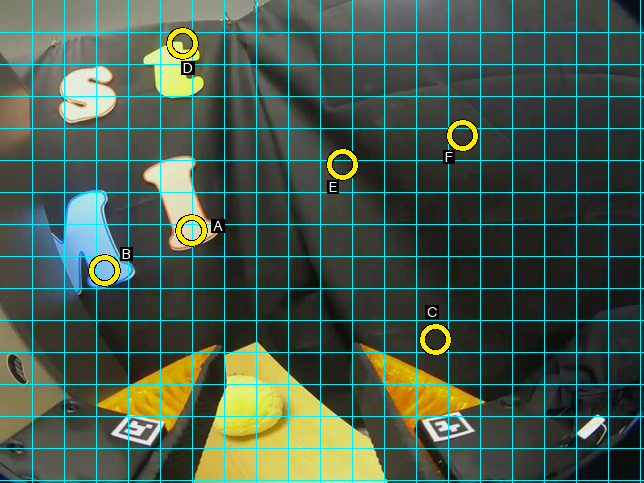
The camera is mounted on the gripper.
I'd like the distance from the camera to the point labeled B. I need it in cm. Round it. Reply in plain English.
Depth: 61 centimetres.
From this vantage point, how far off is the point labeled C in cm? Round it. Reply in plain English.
70 centimetres or so.
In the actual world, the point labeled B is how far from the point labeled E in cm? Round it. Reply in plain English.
Close to 72 centimetres.
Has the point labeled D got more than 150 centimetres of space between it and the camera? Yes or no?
No
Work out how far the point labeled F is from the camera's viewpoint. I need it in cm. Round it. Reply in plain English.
Roughly 56 centimetres from the viewpoint.
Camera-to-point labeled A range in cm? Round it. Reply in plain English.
Somewhere near 79 centimetres.
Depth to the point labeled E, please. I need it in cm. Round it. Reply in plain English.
73 centimetres, roughly.
